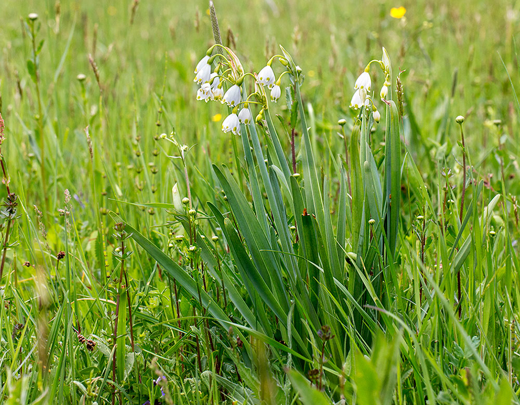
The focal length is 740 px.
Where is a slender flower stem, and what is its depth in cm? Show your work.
Position in the image: (462, 203)
Edges: (459, 318), (462, 117)
Apparent size = √((462 - 459)² + (318 - 117)²) = 201 px
Real size ≈ 28.0 cm
Depth = focal length × real size / apparent size = 740 × 28.0 / 201 = 103.1 cm
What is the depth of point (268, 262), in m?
0.974
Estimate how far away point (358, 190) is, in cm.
98.4
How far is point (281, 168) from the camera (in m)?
1.024
